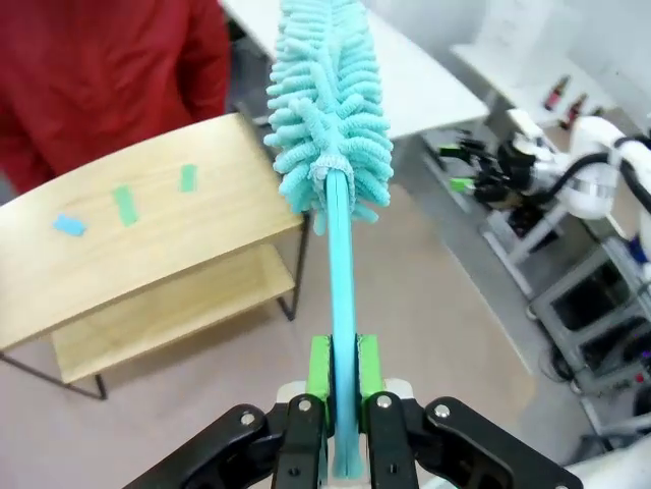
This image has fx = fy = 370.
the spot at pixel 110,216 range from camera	14.4 inches.
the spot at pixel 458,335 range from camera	28.9 inches.
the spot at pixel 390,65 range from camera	47.5 inches.
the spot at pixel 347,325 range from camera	5.5 inches.
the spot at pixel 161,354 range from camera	24.5 inches.
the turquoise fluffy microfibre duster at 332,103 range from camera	6.4 inches.
